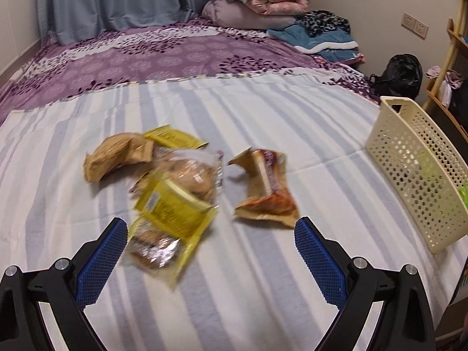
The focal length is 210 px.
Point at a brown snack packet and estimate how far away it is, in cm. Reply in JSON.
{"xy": [271, 200], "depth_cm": 19.9}
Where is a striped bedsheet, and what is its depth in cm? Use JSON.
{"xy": [248, 312], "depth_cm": 15.8}
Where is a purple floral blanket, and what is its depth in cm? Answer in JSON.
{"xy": [195, 48], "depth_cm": 84.5}
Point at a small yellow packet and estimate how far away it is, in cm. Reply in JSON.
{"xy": [165, 236], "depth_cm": 18.7}
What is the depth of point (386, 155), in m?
0.26
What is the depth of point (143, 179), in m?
0.24
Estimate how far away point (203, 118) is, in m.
0.35
